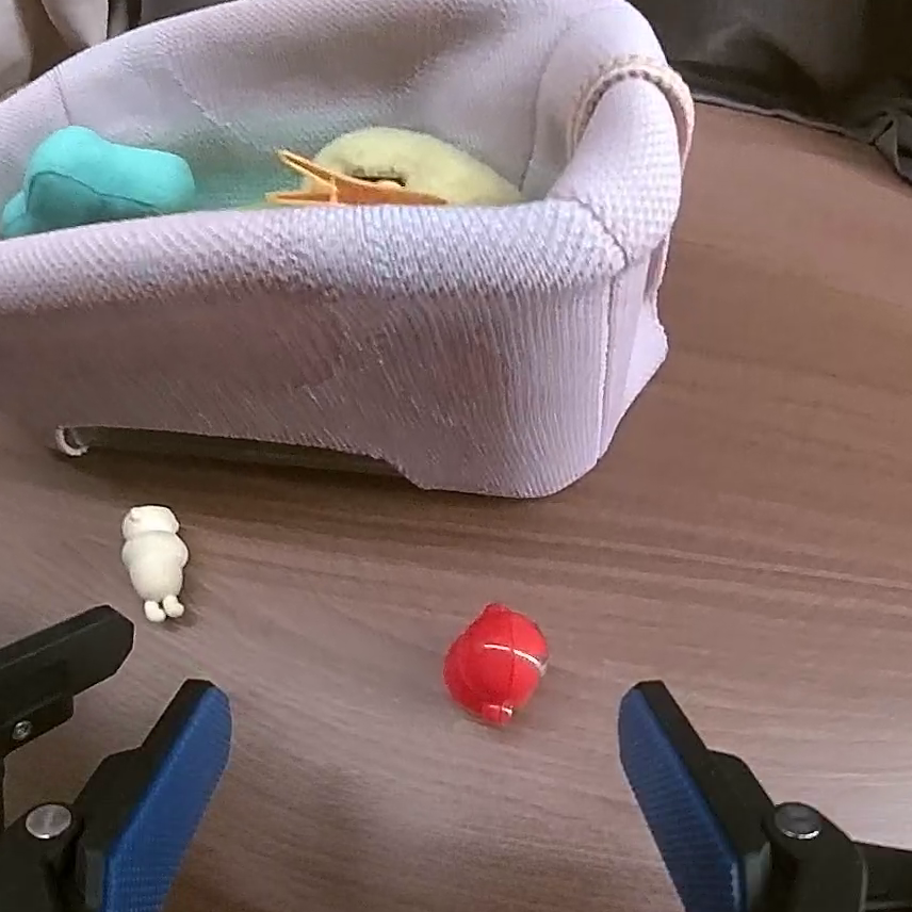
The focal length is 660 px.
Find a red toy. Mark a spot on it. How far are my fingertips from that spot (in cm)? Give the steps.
Where the fingertips would meet: at (431, 691), depth ~ 12.9 cm
Red toy: at (494, 665), depth ~ 13.6 cm
Forward = object depth - fingertip depth = 13.6 - 12.9 = 0.7 cm
Right of the fingertips ~ 1.4 cm
Down from the fingertips ~ -0.4 cm
Total distance = sqrt(forward**2 + right**2 + down**2) = sqrt(0.7**2 + 1.4**2 + (-0.4)**2) = 1.6 cm
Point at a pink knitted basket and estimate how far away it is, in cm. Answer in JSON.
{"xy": [444, 372], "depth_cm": 13.4}
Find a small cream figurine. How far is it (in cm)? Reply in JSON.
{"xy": [153, 555], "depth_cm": 17.9}
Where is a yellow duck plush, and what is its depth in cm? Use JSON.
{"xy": [412, 164], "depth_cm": 14.2}
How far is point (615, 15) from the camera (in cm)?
13.6
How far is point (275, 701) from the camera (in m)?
0.168
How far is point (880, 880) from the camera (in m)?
0.061
